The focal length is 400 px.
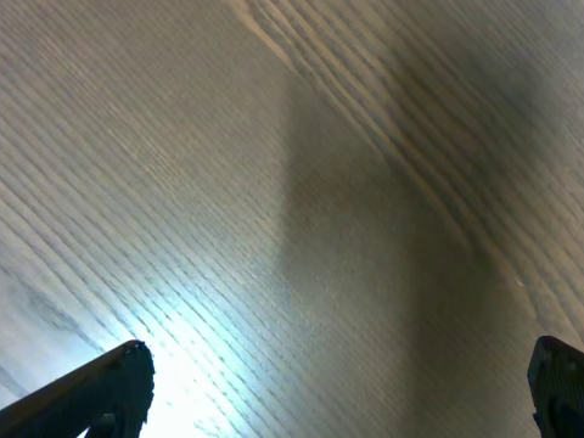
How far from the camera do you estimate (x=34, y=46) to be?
0.779ft

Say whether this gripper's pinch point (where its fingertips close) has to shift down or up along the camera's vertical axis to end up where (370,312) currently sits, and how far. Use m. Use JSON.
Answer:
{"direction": "down", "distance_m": 0.022}

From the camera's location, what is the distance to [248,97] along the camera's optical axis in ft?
0.79

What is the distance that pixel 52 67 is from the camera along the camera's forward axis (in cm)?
23.7

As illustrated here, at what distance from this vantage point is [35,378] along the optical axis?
0.746ft

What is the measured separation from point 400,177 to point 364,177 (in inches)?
0.91

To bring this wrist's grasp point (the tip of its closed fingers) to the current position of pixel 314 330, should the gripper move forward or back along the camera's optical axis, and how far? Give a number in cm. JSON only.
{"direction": "forward", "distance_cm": 13.8}

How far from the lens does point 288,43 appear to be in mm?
243

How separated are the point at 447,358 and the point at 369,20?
217 mm

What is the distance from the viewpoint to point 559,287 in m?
0.24

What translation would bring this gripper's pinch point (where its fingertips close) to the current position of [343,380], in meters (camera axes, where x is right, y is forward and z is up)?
(0.022, 0.137, -0.062)

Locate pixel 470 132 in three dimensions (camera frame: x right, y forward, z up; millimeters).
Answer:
(115, 243, 56)

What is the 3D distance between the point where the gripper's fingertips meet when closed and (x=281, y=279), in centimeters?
14.0

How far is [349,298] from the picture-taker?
23.5 cm

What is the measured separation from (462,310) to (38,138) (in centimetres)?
26.8

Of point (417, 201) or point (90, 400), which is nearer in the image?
point (90, 400)

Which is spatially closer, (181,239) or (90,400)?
(90,400)

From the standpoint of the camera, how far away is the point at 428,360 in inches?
9.22

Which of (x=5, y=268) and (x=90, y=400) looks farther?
(x=5, y=268)

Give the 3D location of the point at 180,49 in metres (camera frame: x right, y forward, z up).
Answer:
(-0.065, 0.240, 0.100)

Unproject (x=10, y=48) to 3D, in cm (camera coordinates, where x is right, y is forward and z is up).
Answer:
(-15.7, 23.7, 9.6)

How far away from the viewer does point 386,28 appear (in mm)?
246

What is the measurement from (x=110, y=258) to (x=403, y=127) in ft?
0.62

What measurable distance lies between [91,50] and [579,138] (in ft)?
1.02

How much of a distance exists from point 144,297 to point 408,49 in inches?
8.63
